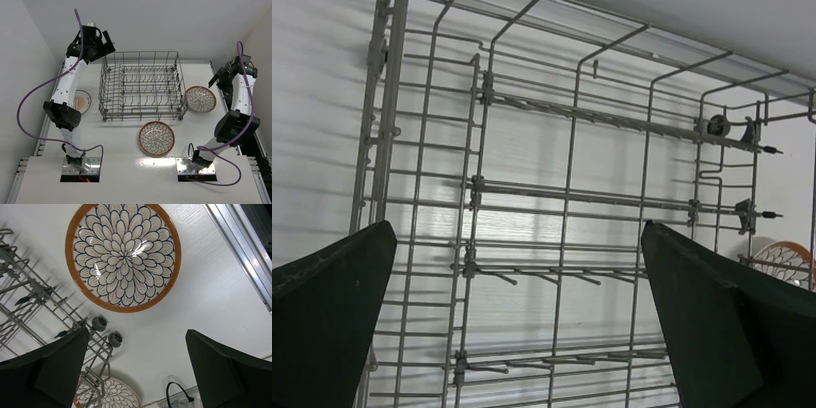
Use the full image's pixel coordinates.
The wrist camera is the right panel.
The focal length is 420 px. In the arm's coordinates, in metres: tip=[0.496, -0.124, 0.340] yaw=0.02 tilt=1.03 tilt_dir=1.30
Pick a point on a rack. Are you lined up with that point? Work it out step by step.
Rack: at (564, 241)
Spot straight below the gripper: (397, 223)
Gap right in the image ≈ 0.195 m
Gap up in the image ≈ -0.025 m
Image right, in the arm's axes = (cos(yaw), sin(yaw)) = (cos(0.02), sin(0.02)) = (1.000, 0.020)
Image up, in the arm's axes = (-sin(yaw), cos(yaw)) = (-0.020, 1.000)
Move = gap right × image right + gap up × image up = 0.195 × (1.000, 0.020) + (-0.025) × (-0.020, 1.000) = (0.196, -0.021) m
New position = tip + move = (0.496, -0.124) + (0.196, -0.021) = (0.692, -0.145) m
Length of the move = √(0.196² + (-0.021)²) = 0.197 m
Lined up (within 0.02 m)? 0.197 ≥ 0.02, so no
